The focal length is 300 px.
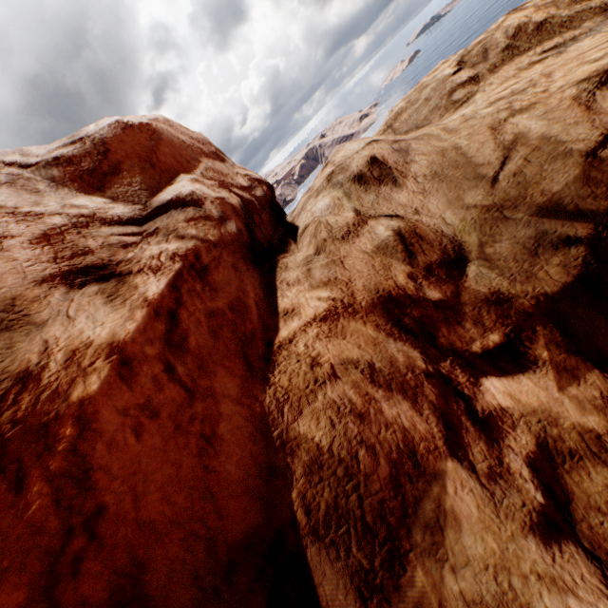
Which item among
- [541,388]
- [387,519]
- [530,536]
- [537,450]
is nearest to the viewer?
[387,519]

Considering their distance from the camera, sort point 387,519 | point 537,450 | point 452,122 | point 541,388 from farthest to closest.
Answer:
1. point 452,122
2. point 541,388
3. point 537,450
4. point 387,519

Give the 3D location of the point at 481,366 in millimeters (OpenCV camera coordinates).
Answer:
(2047, 719, 3512)

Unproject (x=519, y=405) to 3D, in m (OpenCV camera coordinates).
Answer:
(2.24, 1.05, 3.16)

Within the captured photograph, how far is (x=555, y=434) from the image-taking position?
295 centimetres

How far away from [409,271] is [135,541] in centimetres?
402

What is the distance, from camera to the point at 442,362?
142 inches

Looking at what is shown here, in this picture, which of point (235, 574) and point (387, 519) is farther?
point (235, 574)

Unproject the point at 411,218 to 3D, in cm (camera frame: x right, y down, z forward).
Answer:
(174, -137, 491)

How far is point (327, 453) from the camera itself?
8.48 ft

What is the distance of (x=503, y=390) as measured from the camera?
129 inches

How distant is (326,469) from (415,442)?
0.87m

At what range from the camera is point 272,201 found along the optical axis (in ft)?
20.2

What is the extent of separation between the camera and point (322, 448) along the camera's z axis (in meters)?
2.62

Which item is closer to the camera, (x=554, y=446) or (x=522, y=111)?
(x=554, y=446)

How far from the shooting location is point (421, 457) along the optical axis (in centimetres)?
268

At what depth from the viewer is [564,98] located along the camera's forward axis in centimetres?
412

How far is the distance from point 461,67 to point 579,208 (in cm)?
592

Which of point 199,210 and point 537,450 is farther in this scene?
point 199,210

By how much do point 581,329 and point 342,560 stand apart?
3444 mm

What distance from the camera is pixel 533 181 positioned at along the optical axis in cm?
397

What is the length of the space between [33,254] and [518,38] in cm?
950

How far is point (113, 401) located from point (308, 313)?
215 cm
